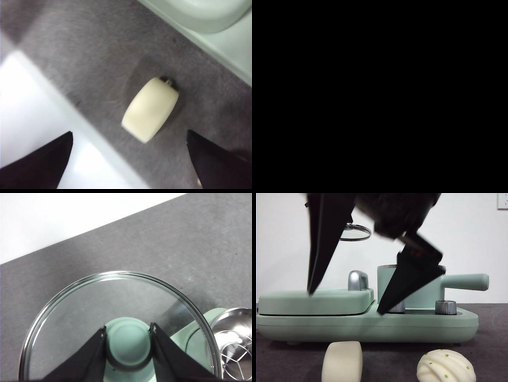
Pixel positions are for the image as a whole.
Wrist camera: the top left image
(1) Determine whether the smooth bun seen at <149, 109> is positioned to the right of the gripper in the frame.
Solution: Yes.
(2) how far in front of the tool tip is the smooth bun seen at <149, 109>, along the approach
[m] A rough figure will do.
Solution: 0.04 m.
